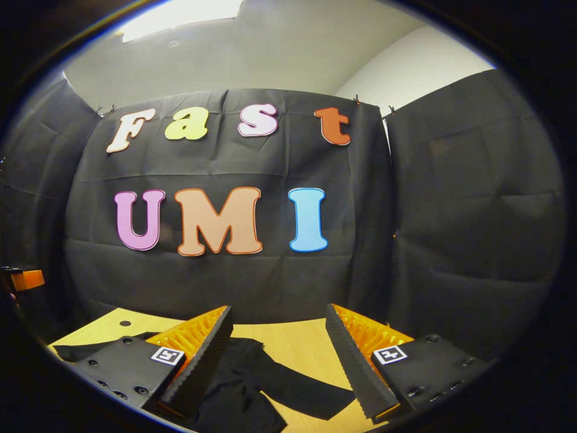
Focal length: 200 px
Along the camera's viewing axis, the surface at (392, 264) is 87 centimetres out.
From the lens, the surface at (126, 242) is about 65 centimetres away.
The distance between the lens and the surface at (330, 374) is 34 centimetres.
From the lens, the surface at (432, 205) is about 70 centimetres away.
